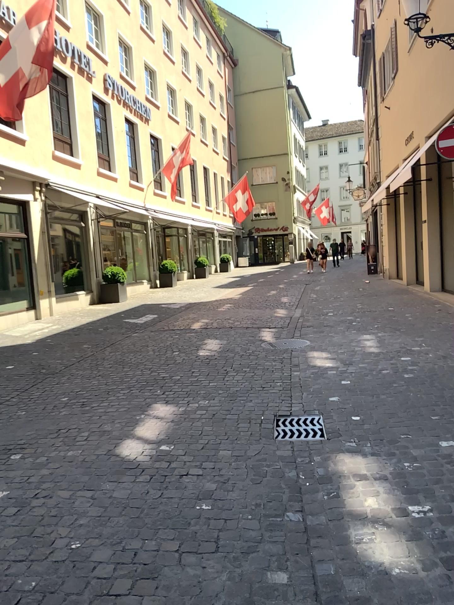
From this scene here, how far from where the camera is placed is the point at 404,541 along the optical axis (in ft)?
7.39

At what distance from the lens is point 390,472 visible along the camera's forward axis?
294 centimetres

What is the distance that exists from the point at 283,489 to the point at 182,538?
0.71 m

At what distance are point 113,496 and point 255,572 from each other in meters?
1.04

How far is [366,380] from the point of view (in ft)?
16.0

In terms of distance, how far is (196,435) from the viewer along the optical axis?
3750mm

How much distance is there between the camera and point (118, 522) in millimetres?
2537

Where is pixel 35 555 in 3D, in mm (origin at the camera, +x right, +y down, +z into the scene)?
(-869, 1151, 2281)

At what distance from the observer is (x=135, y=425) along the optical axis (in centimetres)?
401

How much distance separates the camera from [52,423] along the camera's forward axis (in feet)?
13.7

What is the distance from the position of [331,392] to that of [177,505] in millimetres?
2317

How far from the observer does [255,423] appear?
3967 mm

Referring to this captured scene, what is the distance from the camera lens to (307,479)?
2941mm

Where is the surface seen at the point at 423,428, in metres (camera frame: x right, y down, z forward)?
(1.39, 0.91, 3.60)

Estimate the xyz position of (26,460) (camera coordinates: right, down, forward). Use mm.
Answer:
(-1368, 1086, 3422)
